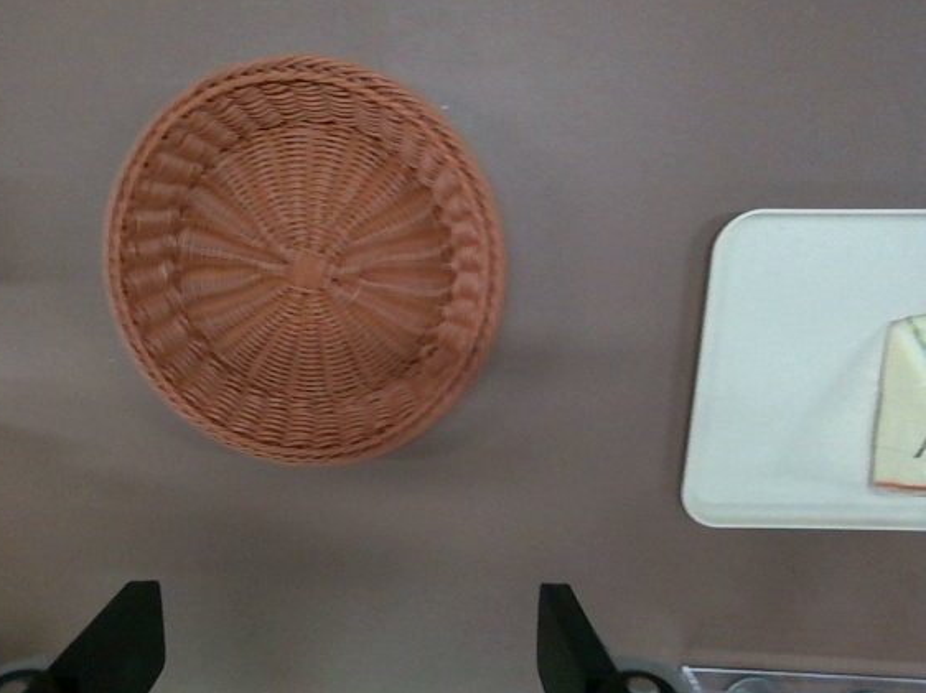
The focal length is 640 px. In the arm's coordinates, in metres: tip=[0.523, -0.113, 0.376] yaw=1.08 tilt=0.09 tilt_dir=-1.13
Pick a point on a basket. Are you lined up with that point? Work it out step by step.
Basket: pixel (305, 251)
Going straight down, the gripper lands at: (409, 345)
Offset right in the picture ≈ -0.080 m
Offset up in the picture ≈ 0.075 m
Picture right, in the arm's axes = (cos(yaw), sin(yaw)) = (cos(1.08), sin(1.08)) = (0.471, 0.882)
Picture up, in the arm's axes = (-sin(yaw), cos(yaw)) = (-0.882, 0.471)
Move = offset right * picture right + offset up * picture up = -0.080 * (0.471, 0.882) + 0.075 * (-0.882, 0.471) = (-0.104, -0.035) m
New position = tip + move = (0.523, -0.113) + (-0.104, -0.035) = (0.419, -0.148) m
Distance to move = sqrt((-0.104)^2 + (-0.035)^2) = 0.110 m
Lined up (within 0.02 m)? 0.110 >= 0.02, so no
